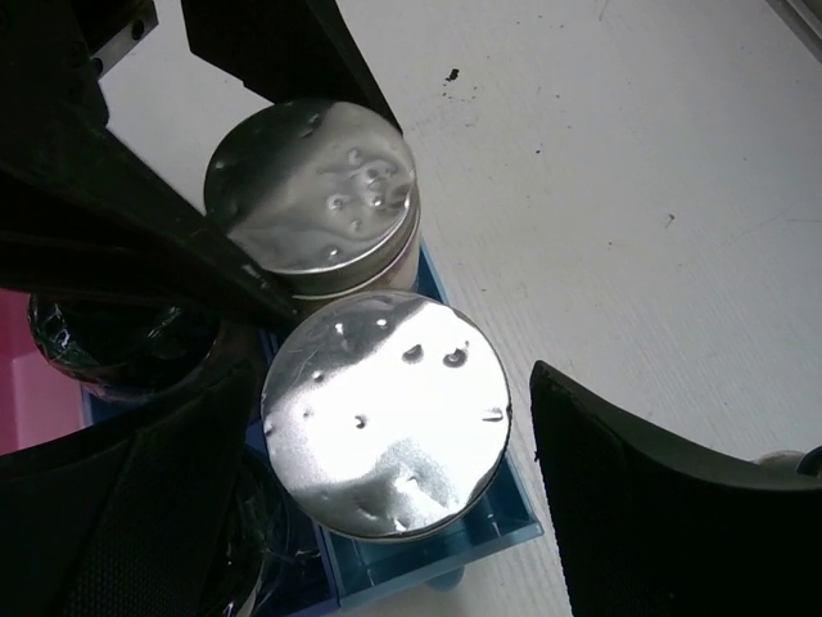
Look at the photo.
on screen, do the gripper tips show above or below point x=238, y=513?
above
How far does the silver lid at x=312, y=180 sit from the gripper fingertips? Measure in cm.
5.8
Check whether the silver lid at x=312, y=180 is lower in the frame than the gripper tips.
no
